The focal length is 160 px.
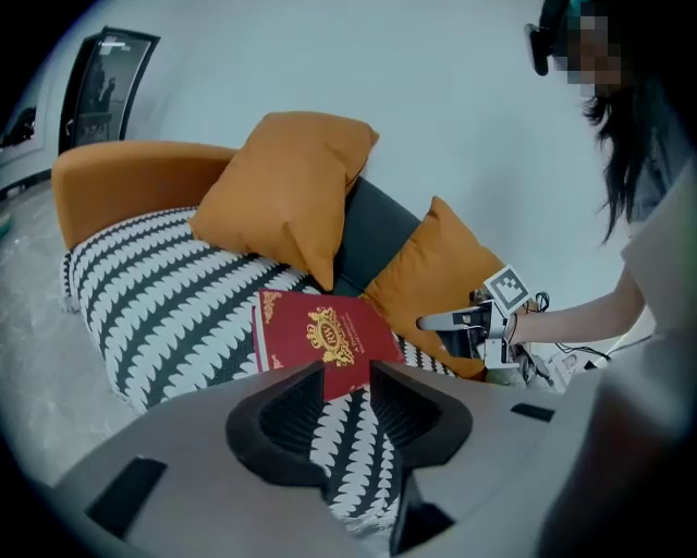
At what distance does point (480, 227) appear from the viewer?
1.625 feet

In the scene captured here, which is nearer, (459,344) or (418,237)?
(459,344)

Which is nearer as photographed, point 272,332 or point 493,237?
point 272,332

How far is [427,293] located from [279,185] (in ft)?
1.390

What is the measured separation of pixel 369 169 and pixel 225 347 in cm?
62.6

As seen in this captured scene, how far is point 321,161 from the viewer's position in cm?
30.2

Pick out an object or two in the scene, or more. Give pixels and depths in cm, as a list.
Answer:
- book (326, 334): 25.6 cm

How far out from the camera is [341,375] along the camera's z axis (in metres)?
0.220

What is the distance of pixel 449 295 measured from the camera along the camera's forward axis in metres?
0.393

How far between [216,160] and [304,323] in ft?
1.790

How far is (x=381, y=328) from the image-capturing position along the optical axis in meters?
0.355

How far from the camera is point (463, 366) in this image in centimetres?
47.5

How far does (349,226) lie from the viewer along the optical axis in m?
0.502

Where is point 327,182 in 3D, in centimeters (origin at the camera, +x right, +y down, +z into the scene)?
(-4.4, -20.7, 30.9)

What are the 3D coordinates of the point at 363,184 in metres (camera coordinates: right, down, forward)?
(0.048, -0.314, 0.482)

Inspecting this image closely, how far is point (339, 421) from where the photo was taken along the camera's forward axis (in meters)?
0.211

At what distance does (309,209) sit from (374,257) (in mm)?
292

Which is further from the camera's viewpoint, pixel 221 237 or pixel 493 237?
pixel 493 237
